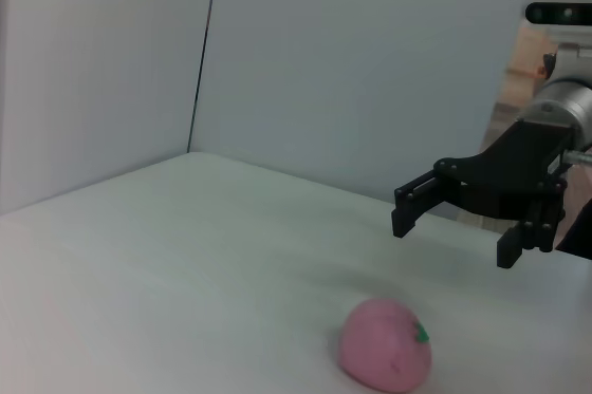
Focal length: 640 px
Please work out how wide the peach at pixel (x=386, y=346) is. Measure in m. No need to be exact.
I'd estimate 0.06 meters.
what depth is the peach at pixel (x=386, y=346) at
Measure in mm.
Estimated at 396 millimeters.
